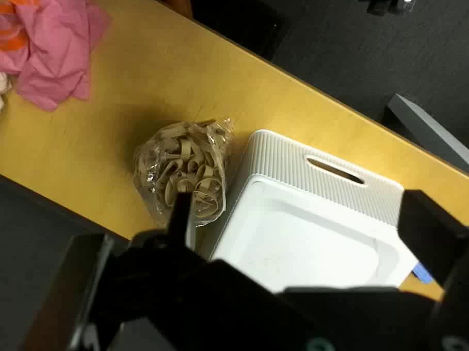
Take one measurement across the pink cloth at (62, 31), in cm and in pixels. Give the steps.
True size: about 18.8 cm
Edges: (13, 74), (95, 4)
Size in the image = sqrt((95 - 13)^2 + (74 - 4)^2) = 108 px
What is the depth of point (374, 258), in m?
0.549
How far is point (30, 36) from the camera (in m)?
0.597
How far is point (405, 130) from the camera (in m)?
1.232
